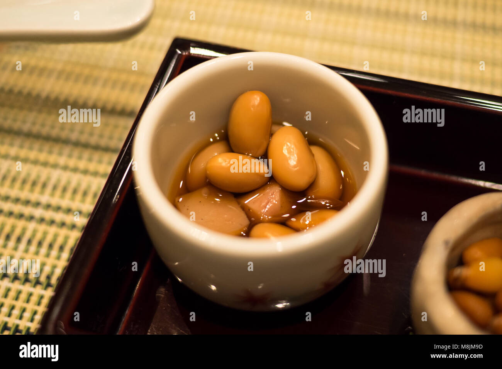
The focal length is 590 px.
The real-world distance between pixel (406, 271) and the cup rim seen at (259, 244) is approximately 0.06m.
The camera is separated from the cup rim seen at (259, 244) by 0.13m.
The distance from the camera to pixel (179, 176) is 0.16m.
